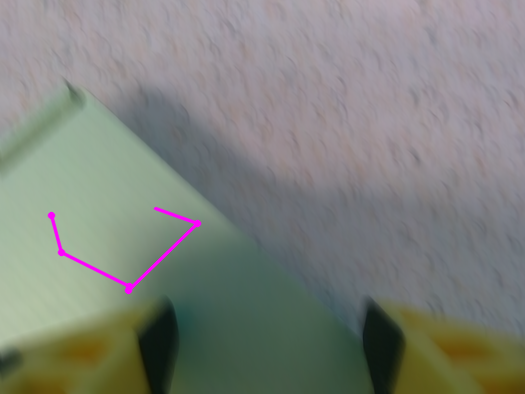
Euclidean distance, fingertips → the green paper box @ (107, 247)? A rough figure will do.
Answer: 5 cm.
